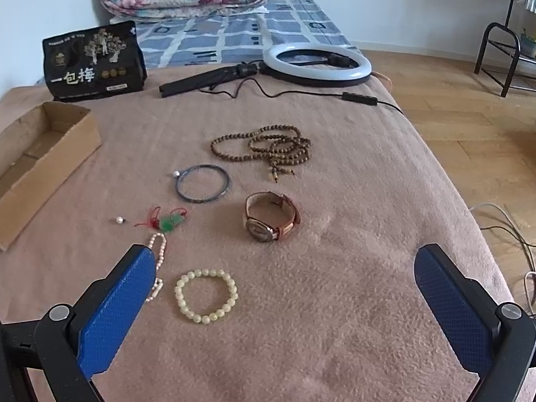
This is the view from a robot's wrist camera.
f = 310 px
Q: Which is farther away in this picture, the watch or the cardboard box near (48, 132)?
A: The cardboard box
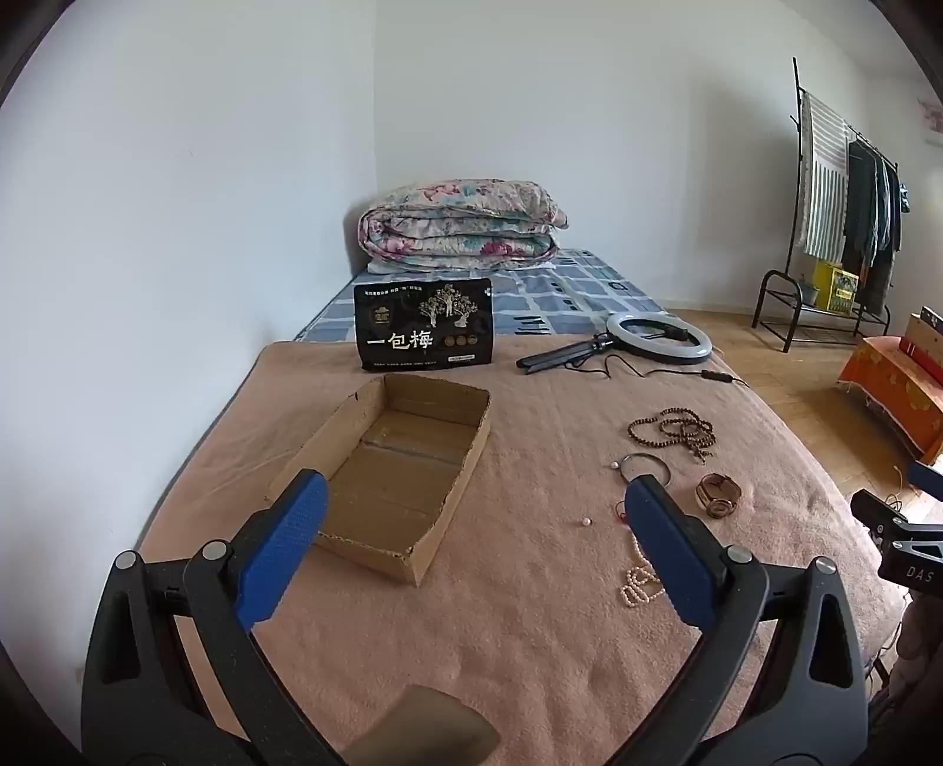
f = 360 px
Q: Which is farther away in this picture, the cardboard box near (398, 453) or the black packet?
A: The black packet
